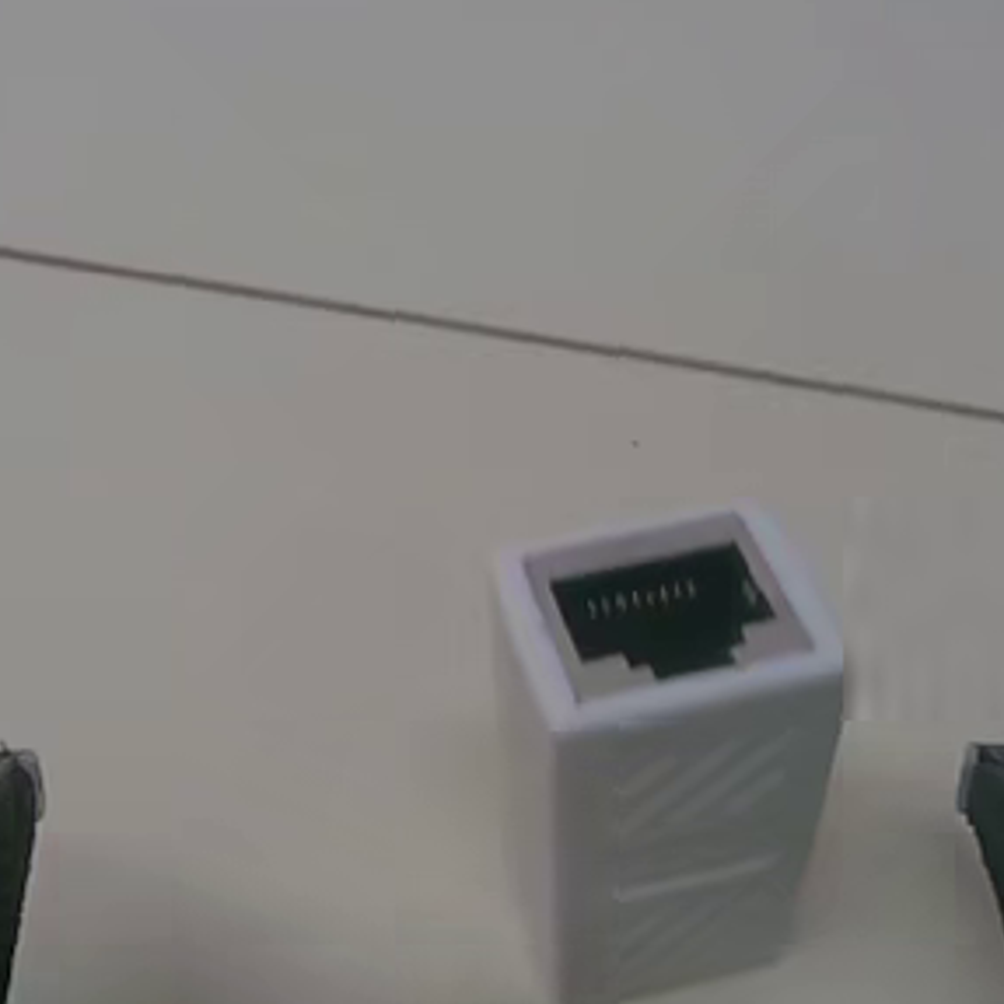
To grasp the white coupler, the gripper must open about 2.1 cm.
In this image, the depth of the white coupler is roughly 9.2 cm.
